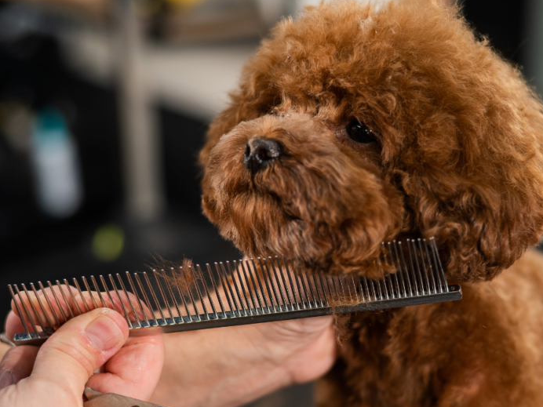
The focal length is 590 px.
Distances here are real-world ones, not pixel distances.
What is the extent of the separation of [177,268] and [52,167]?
189 cm

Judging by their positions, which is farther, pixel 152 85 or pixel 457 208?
pixel 152 85

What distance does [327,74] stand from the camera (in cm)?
64

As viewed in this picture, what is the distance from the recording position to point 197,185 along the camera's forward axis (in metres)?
2.42

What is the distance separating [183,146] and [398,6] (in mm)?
1898

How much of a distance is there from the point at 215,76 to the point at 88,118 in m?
0.82

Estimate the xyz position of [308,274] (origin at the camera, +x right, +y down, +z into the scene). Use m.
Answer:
(0.04, 0.07, 0.62)

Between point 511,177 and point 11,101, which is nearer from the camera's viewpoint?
point 511,177

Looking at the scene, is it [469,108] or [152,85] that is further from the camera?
[152,85]

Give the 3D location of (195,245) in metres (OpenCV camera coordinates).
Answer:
(-0.27, 0.15, 2.15)

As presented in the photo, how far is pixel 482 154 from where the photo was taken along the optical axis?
61 centimetres

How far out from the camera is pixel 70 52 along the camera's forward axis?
10.4 feet

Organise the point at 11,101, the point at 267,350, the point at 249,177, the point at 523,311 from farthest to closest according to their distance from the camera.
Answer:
the point at 11,101
the point at 267,350
the point at 523,311
the point at 249,177

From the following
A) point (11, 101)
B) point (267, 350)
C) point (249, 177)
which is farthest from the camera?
point (11, 101)

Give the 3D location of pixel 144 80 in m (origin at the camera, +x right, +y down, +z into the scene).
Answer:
(-0.50, -0.49, 2.36)

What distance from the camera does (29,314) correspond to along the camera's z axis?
0.66m

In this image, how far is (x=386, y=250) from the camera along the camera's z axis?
0.62 metres

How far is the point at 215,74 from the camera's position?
8.18 ft

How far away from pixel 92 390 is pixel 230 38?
75.4 inches

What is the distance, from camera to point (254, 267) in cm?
63

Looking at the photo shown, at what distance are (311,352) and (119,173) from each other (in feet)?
6.56

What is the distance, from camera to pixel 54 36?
306 centimetres

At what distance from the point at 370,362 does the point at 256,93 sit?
1.21 feet
